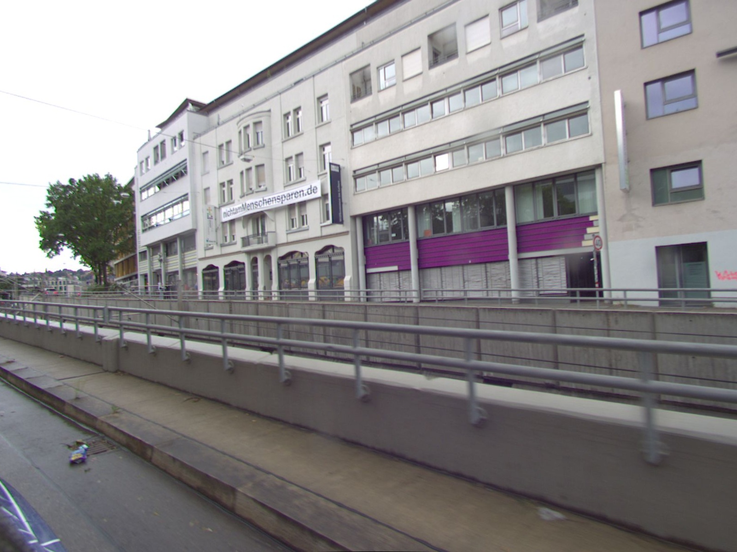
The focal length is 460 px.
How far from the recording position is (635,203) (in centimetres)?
1954

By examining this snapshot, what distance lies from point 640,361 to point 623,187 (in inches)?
464

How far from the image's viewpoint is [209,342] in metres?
21.3

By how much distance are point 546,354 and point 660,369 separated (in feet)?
7.57

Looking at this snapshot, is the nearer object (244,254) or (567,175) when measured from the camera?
(567,175)

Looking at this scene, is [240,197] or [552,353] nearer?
[552,353]

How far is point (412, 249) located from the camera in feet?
91.3

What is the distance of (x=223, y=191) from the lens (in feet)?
137

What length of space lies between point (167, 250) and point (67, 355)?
4741 cm

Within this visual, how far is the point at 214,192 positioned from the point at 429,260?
24.0 meters

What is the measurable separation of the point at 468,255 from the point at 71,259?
70453 mm

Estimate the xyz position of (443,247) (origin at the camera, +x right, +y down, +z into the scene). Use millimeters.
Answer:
(4411, -1626, 26910)

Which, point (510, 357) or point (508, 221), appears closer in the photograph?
point (510, 357)

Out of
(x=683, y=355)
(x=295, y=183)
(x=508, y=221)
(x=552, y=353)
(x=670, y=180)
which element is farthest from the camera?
(x=295, y=183)

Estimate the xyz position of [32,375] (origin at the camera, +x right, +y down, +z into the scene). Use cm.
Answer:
(-522, 150, 725)

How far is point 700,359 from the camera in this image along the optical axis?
8.62 meters

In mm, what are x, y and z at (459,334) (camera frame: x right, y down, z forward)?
(2422, 1509, 12194)

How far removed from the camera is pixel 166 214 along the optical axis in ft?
162

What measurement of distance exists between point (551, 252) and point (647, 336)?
46.4ft

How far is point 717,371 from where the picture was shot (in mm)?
8466

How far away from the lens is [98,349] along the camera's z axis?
756 cm

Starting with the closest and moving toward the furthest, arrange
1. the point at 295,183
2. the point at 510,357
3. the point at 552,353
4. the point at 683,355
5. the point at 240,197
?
the point at 683,355 < the point at 552,353 < the point at 510,357 < the point at 295,183 < the point at 240,197

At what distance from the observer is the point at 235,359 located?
19.6 metres
